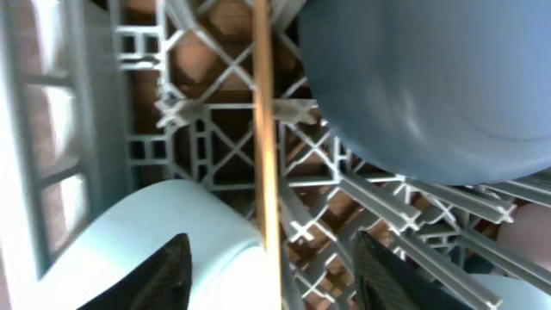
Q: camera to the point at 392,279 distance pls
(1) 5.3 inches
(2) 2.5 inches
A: (2)
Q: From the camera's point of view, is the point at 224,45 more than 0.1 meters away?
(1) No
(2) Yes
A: (2)
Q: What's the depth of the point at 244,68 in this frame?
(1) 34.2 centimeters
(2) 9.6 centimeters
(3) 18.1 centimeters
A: (3)
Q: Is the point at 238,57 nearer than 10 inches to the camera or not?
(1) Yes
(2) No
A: (1)
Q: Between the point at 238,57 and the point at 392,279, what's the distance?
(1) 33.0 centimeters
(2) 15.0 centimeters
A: (2)
